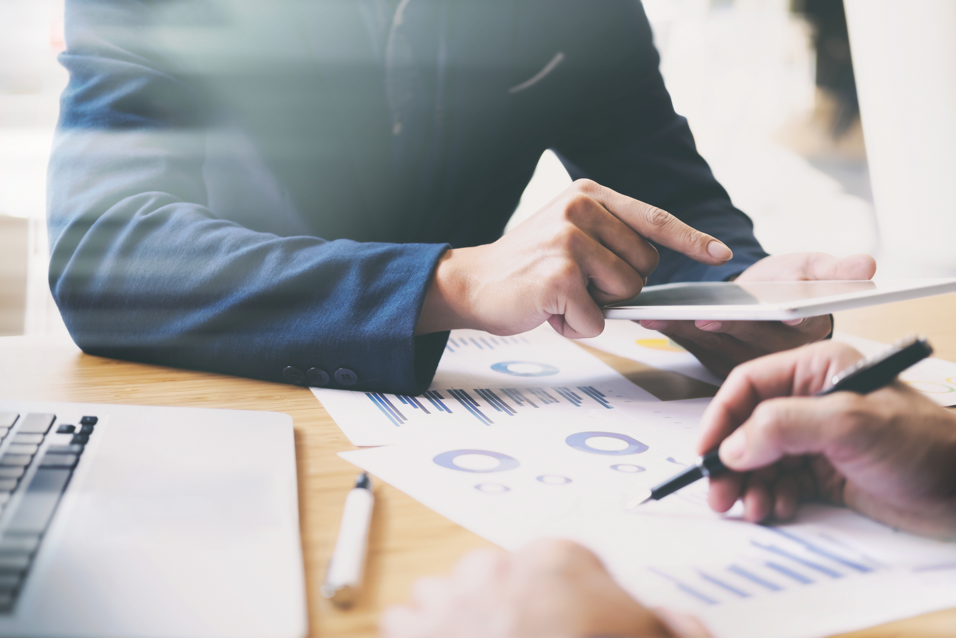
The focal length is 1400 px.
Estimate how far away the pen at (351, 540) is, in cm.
63.8
